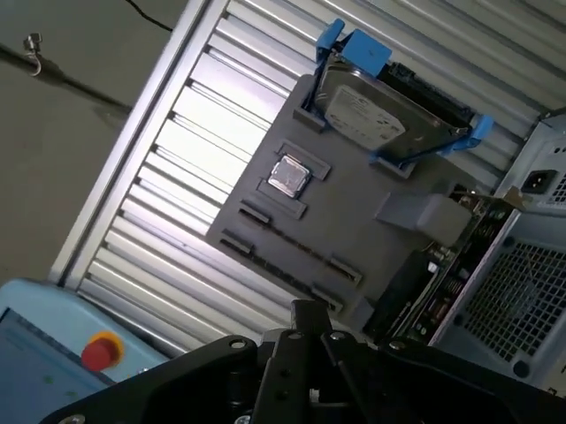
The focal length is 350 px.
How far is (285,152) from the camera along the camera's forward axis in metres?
0.354

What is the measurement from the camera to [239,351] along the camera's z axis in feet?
0.345

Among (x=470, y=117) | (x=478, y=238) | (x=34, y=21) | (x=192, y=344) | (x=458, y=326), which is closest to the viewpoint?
(x=470, y=117)

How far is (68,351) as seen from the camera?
0.358 m

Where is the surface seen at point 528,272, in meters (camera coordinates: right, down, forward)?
(0.188, 0.043, 0.265)

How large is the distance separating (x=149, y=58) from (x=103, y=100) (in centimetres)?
20.7

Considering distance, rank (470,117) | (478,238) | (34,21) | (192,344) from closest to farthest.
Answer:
(470,117) → (478,238) → (192,344) → (34,21)

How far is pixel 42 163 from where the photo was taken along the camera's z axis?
3.872ft

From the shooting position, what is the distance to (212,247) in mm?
381

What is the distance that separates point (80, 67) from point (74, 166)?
0.328m

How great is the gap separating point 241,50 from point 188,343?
12.66 inches

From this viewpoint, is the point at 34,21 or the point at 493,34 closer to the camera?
the point at 493,34

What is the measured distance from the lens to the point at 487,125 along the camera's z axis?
0.674 feet

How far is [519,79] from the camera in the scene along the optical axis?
1.188 ft

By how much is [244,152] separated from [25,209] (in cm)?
118.6

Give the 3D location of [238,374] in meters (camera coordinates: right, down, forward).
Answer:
(-0.013, 0.047, 0.103)

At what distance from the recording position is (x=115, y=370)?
0.356m

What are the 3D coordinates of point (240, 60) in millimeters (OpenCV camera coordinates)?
(-46, -163, 365)

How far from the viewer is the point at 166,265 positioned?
382mm

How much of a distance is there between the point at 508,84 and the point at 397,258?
21.6 centimetres

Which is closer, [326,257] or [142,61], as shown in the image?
[326,257]

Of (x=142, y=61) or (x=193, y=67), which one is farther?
(x=142, y=61)

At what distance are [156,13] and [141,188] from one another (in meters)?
0.841
